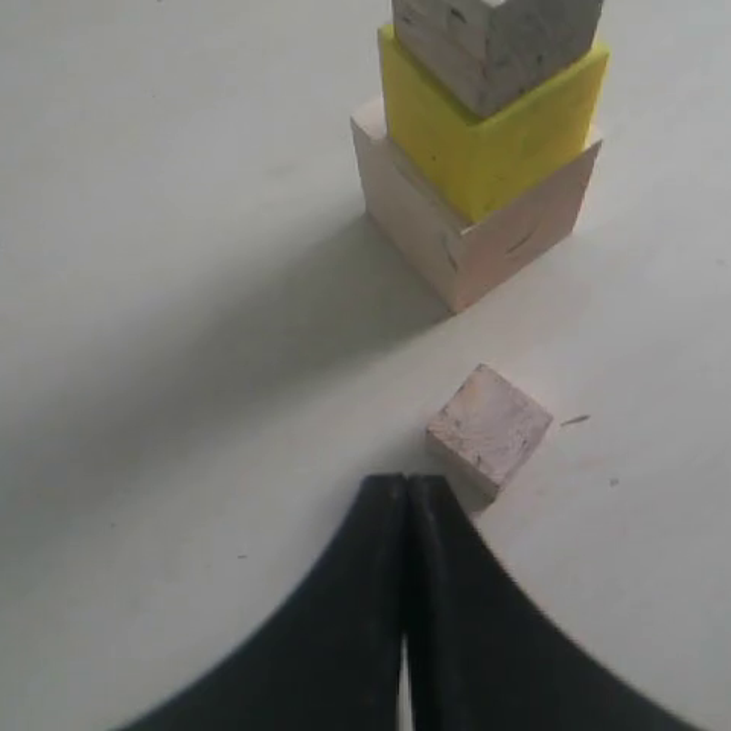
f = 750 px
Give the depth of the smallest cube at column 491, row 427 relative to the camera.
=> Close to 0.313 meters.
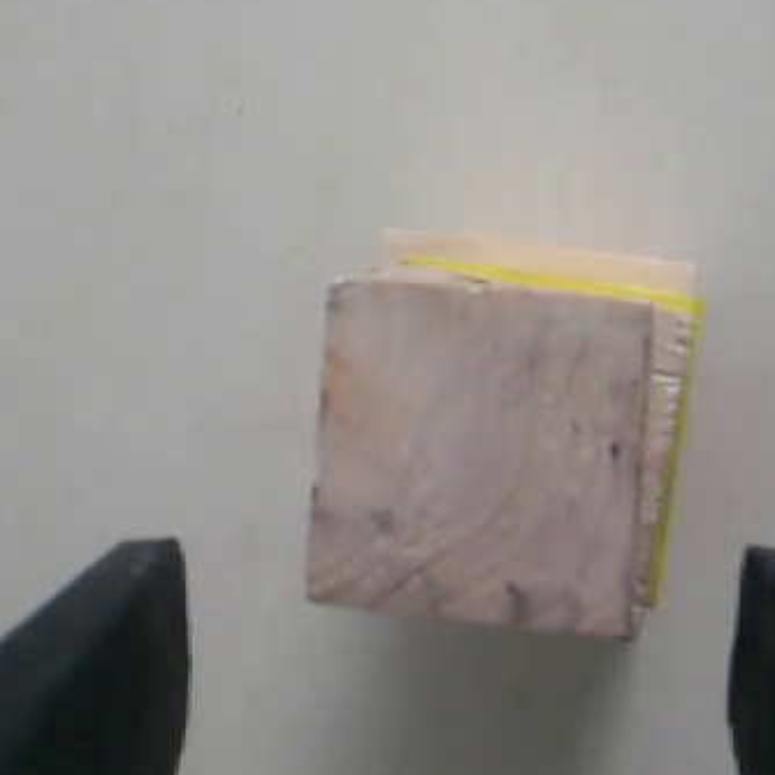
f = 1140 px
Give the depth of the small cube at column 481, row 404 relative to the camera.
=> Close to 0.134 meters.
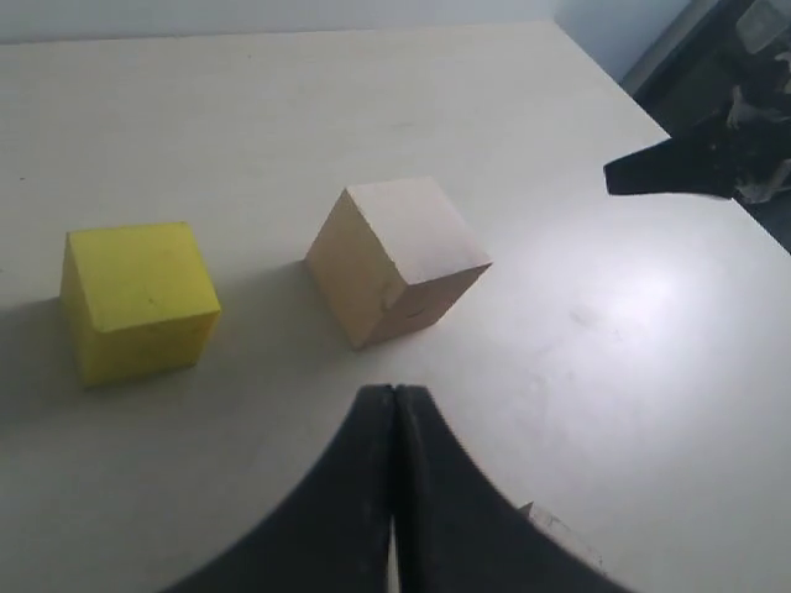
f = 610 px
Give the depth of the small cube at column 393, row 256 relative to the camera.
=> Close to 0.367 meters.
